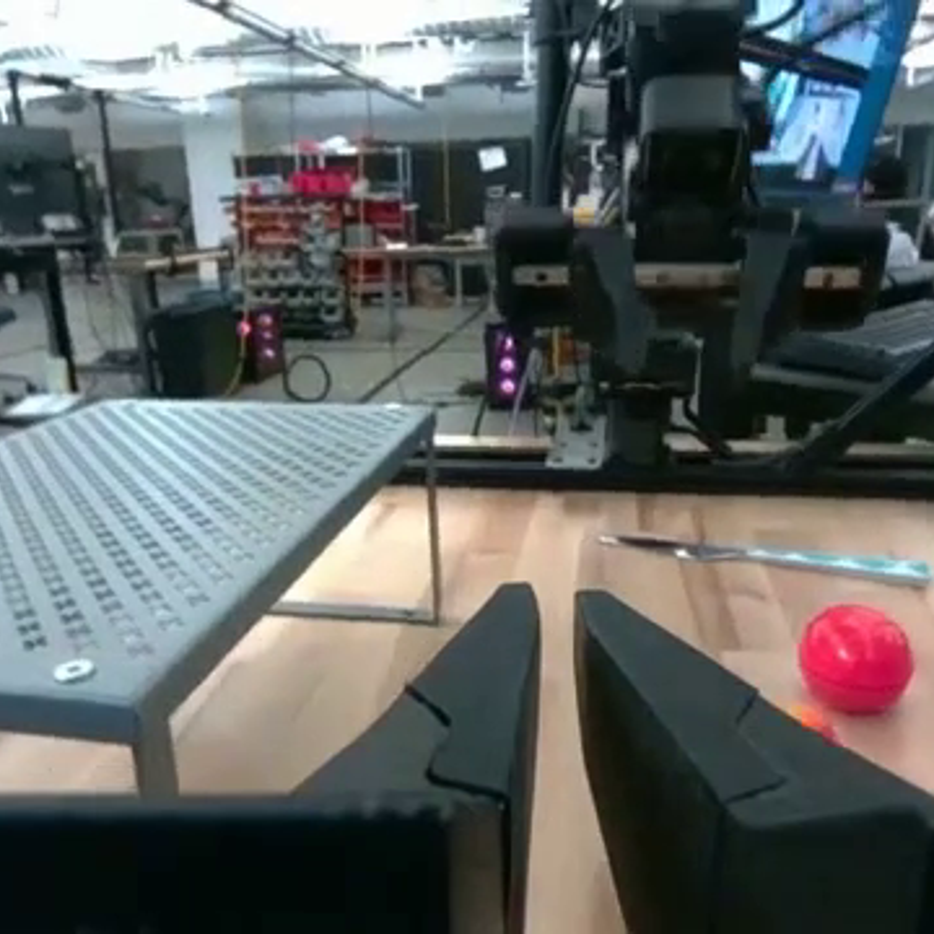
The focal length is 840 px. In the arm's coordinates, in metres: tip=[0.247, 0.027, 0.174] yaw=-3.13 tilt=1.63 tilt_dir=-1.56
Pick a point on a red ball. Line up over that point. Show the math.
Red ball: at (854, 657)
Going straight down, the gripper lands: below the image
Error right in the image ≈ 0.145 m
Error up in the image ≈ 0.216 m
Image right, in the arm's axes = (cos(yaw), sin(yaw)) = (cos(-3.13), sin(-3.13)) = (-1.000, -0.012)
Image up, in the arm's axes = (-sin(yaw), cos(yaw)) = (0.012, -1.000)
Move = error right × image right + error up × image up = 0.145 × (-1.000, -0.012) + 0.216 × (0.012, -1.000) = (-0.142, -0.218) m
Target = tip + move = (0.247, 0.027) + (-0.142, -0.218) = (0.105, -0.191) m
Length of the move = √((-0.142)² + (-0.218)²) = 0.260 m
Lined up before the move (within 0.02 m)? 0.260 ≥ 0.02, so no
